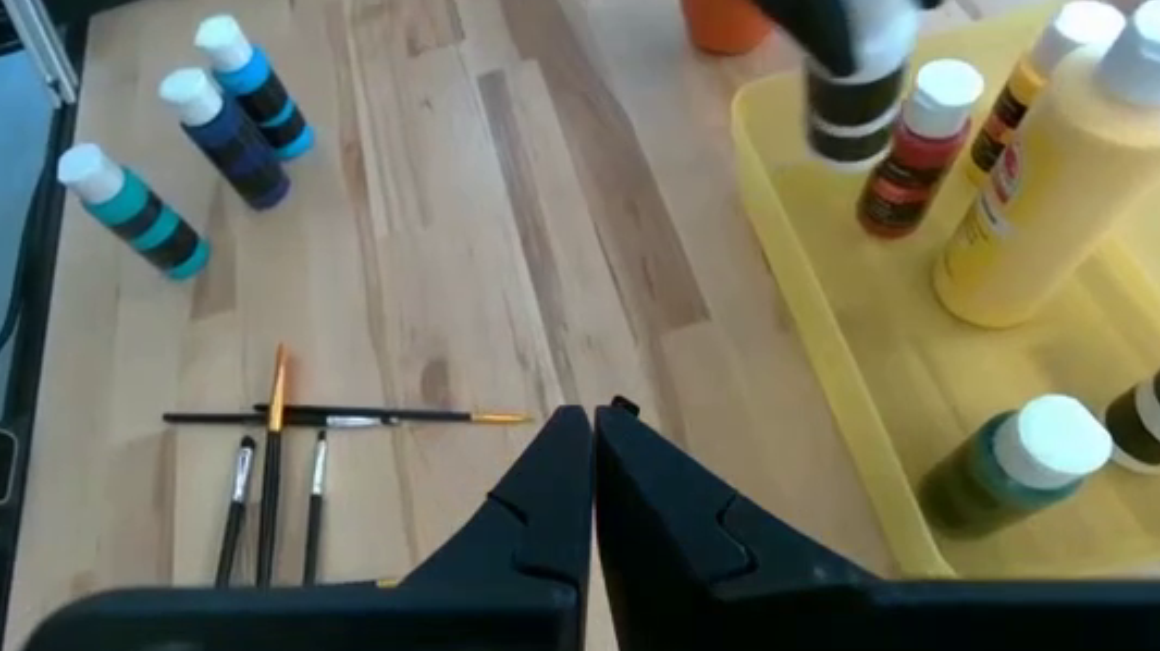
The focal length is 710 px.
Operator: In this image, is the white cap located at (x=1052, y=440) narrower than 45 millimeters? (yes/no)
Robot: yes
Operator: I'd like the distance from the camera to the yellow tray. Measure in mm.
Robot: 343 millimeters
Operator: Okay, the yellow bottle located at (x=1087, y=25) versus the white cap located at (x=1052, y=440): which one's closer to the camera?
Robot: the white cap
